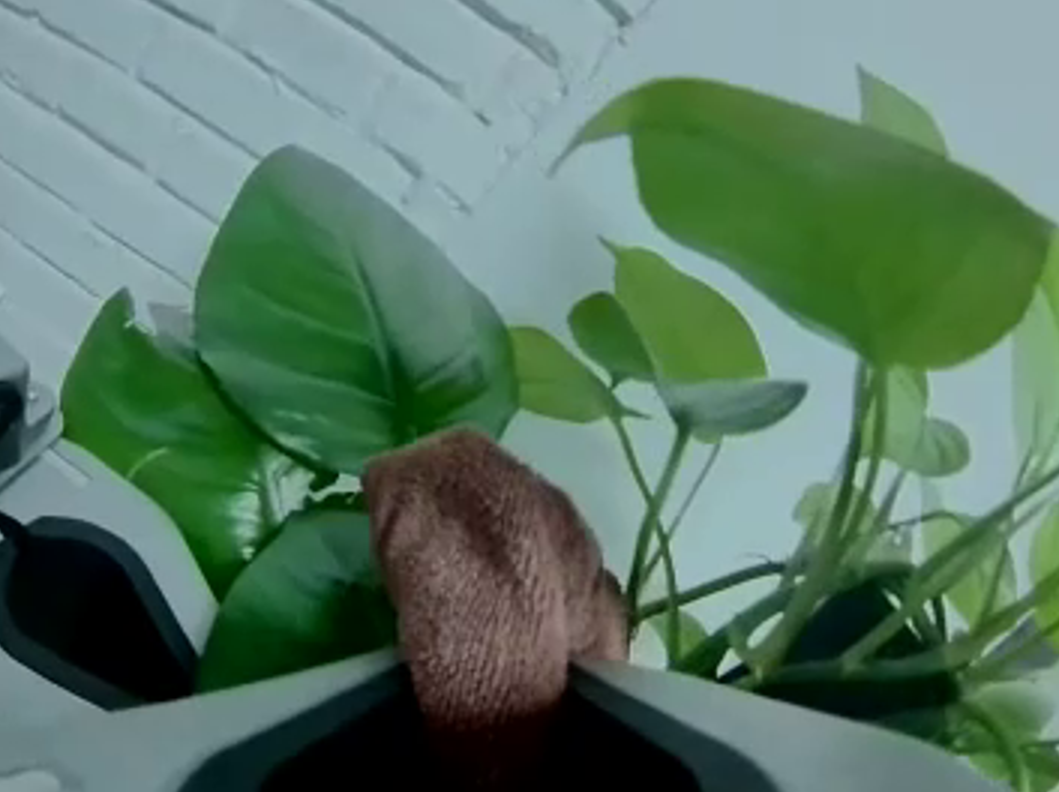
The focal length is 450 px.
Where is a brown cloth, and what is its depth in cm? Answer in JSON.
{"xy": [499, 583], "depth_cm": 8.6}
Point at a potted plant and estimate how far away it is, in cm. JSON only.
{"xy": [331, 337], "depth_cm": 15.9}
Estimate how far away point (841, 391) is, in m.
0.426
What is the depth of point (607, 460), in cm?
46.2
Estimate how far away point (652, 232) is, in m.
0.346
